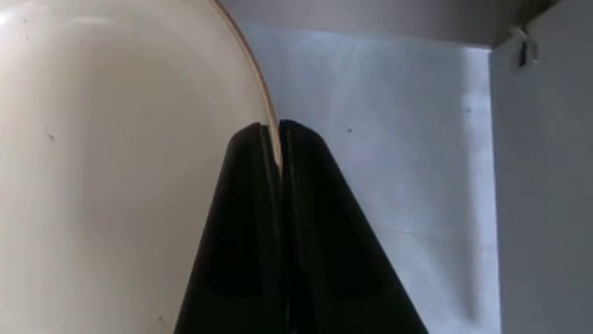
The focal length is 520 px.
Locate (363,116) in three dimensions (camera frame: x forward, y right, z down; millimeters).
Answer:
(741, 90, -71)

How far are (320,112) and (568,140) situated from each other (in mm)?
375

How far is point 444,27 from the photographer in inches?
24.38

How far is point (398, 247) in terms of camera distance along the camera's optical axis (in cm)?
75.0

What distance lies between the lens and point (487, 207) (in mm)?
736

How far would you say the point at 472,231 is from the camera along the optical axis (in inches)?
29.22

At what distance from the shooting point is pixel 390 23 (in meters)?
0.624

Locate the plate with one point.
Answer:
[32,169]

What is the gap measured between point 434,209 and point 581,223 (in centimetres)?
34.2

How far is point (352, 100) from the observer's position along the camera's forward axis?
74.1 cm

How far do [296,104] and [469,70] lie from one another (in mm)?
235

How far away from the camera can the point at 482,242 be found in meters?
0.743

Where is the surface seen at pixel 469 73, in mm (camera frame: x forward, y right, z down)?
(719, 228, -125)

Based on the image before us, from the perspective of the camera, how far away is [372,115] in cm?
74.0
